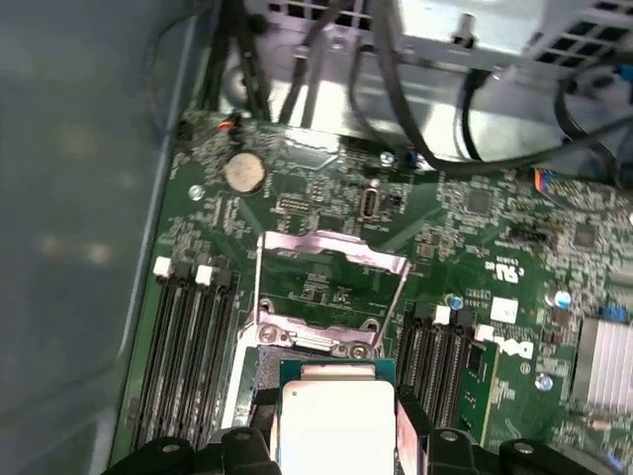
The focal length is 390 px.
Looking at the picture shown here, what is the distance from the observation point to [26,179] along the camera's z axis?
0.366 ft

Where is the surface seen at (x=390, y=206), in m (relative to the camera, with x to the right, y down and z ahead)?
(0.039, -0.018, 0.205)

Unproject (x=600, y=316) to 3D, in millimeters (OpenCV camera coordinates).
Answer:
(149, 39, 202)

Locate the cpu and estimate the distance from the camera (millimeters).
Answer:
(336, 421), 145 millimeters

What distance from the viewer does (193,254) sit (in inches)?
8.01

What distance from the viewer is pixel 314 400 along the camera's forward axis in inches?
5.73

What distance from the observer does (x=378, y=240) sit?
204 millimetres

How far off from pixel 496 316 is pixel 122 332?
0.19 metres

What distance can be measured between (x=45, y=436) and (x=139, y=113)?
0.13 metres

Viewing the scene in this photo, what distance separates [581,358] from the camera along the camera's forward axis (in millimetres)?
197

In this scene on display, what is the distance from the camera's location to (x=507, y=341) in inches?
7.92

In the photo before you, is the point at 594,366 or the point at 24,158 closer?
the point at 24,158

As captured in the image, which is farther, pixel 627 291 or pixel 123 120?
pixel 627 291

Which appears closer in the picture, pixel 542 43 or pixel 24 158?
pixel 24 158

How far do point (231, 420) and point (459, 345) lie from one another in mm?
120

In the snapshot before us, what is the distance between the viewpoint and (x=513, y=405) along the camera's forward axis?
20.0cm

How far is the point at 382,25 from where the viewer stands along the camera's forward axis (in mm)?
135

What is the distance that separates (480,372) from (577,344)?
0.07 meters
